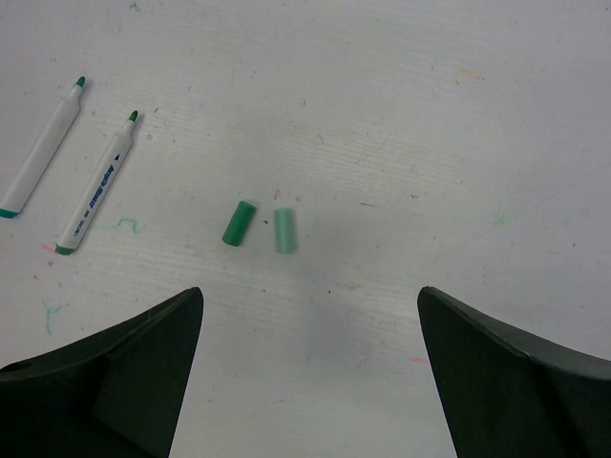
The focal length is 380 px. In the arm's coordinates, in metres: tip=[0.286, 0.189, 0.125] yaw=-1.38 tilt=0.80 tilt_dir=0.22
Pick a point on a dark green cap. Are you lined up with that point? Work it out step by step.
Dark green cap: at (239, 221)
Going straight down, the gripper lands at: (316, 248)
Gap right in the image ≈ -0.051 m
Gap up in the image ≈ 0.019 m
Image right, in the arm's axes = (cos(yaw), sin(yaw)) = (cos(-1.38), sin(-1.38)) = (0.190, -0.982)
Image up, in the arm's axes = (-sin(yaw), cos(yaw)) = (0.982, 0.190)
Move = gap right × image right + gap up × image up = -0.051 × (0.190, -0.982) + 0.019 × (0.982, 0.190) = (0.009, 0.054) m
Target = tip + move = (0.286, 0.189) + (0.009, 0.054) = (0.295, 0.243) m
Length of the move = √(0.009² + 0.054²) = 0.055 m
Lined up (within 0.02 m)? 0.055 ≥ 0.02, so no
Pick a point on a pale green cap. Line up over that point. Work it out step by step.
Pale green cap: at (284, 229)
Going straight down, the gripper lands at: (316, 248)
Gap right in the image ≈ -0.022 m
Gap up in the image ≈ 0.014 m
Image right, in the arm's axes = (cos(yaw), sin(yaw)) = (cos(-1.38), sin(-1.38)) = (0.190, -0.982)
Image up, in the arm's axes = (-sin(yaw), cos(yaw)) = (0.982, 0.190)
Move = gap right × image right + gap up × image up = -0.022 × (0.190, -0.982) + 0.014 × (0.982, 0.190) = (0.010, 0.024) m
Target = tip + move = (0.286, 0.189) + (0.010, 0.024) = (0.296, 0.213) m
Length of the move = √(0.010² + 0.024²) = 0.026 m
Already lined up (within 0.02 m)? 0.026 ≥ 0.02, so no
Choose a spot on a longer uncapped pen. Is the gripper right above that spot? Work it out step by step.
Longer uncapped pen: at (95, 181)
Going straight down, the gripper lands at: (316, 248)
Gap right in the image ≈ -0.148 m
Gap up in the image ≈ 0.046 m
Image right, in the arm's axes = (cos(yaw), sin(yaw)) = (cos(-1.38), sin(-1.38)) = (0.190, -0.982)
Image up, in the arm's axes = (-sin(yaw), cos(yaw)) = (0.982, 0.190)
Move = gap right × image right + gap up × image up = -0.148 × (0.190, -0.982) + 0.046 × (0.982, 0.190) = (0.017, 0.154) m
Target = tip + move = (0.286, 0.189) + (0.017, 0.154) = (0.303, 0.343) m
Length of the move = √(0.017² + 0.154²) = 0.155 m
Lined up (within 0.02 m)? 0.155 ≥ 0.02, so no
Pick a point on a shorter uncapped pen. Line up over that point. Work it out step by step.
Shorter uncapped pen: at (43, 144)
Going straight down, the gripper lands at: (316, 248)
Gap right in the image ≈ -0.185 m
Gap up in the image ≈ 0.071 m
Image right, in the arm's axes = (cos(yaw), sin(yaw)) = (cos(-1.38), sin(-1.38)) = (0.190, -0.982)
Image up, in the arm's axes = (-sin(yaw), cos(yaw)) = (0.982, 0.190)
Move = gap right × image right + gap up × image up = -0.185 × (0.190, -0.982) + 0.071 × (0.982, 0.190) = (0.035, 0.195) m
Target = tip + move = (0.286, 0.189) + (0.035, 0.195) = (0.321, 0.384) m
Length of the move = √(0.035² + 0.195²) = 0.198 m
Already lined up (within 0.02 m)? 0.198 ≥ 0.02, so no
